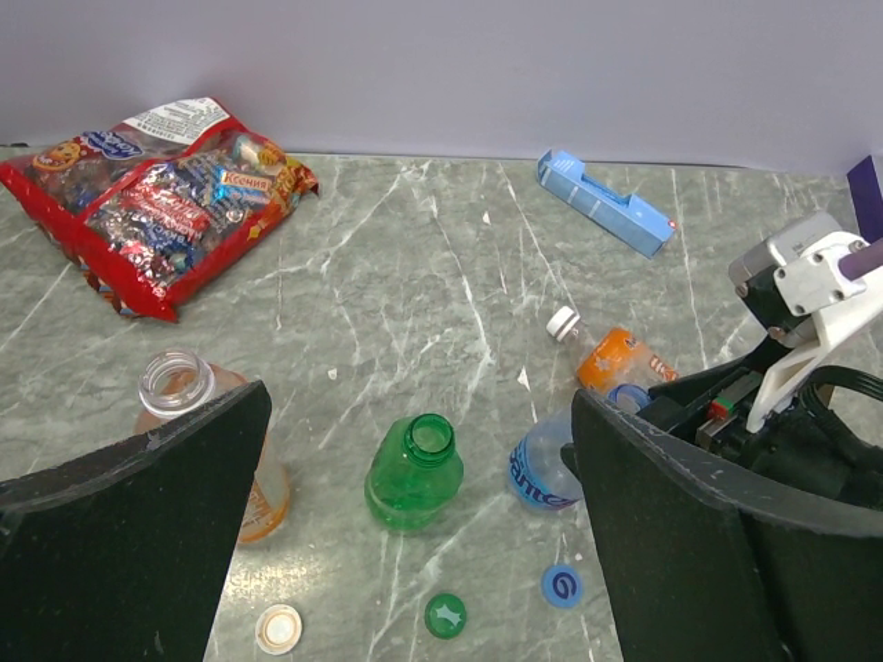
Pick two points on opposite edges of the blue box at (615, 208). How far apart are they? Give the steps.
Physical size: about 17.0 cm
Opposite edges: (541, 158), (666, 243)
Apparent size = sqrt((666 - 541)^2 + (243 - 158)^2) = 151 px
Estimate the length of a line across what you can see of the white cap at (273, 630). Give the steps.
Physical size: about 3.1 cm
Opposite edges: (255, 630), (301, 630)
Apparent size = 301 - 255 = 46 px
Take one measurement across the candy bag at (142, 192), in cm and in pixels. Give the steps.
Physical size: about 20.2 cm
Opposite edges: (69, 258), (231, 114)
Apparent size = sqrt((231 - 69)^2 + (258 - 114)^2) = 217 px
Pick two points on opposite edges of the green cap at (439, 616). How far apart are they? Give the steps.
Physical size: about 3.0 cm
Opposite edges: (424, 616), (465, 616)
Apparent size = 465 - 424 = 41 px
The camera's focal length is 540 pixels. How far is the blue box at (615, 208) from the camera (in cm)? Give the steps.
Distance = focal length * physical size / apparent size = 540 * 17.0 / 151 = 60.8 cm
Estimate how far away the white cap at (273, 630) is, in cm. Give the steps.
Distance = focal length * physical size / apparent size = 540 * 3.1 / 46 = 36.4 cm
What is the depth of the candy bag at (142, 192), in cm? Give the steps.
Distance = focal length * physical size / apparent size = 540 * 20.2 / 217 = 50.3 cm
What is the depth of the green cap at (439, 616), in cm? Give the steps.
Distance = focal length * physical size / apparent size = 540 * 3.0 / 41 = 39.5 cm
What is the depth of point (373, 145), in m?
0.625
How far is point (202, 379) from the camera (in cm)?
23.8
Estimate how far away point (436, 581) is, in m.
0.412
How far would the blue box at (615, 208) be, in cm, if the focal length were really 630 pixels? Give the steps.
Distance = focal length * physical size / apparent size = 630 * 17.0 / 151 = 70.9 cm
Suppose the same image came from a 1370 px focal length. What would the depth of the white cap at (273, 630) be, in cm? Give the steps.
Distance = focal length * physical size / apparent size = 1370 * 3.1 / 46 = 92.3 cm
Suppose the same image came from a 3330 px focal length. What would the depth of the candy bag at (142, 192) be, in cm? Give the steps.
Distance = focal length * physical size / apparent size = 3330 * 20.2 / 217 = 310.0 cm
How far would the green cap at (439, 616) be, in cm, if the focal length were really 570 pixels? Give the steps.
Distance = focal length * physical size / apparent size = 570 * 3.0 / 41 = 41.7 cm
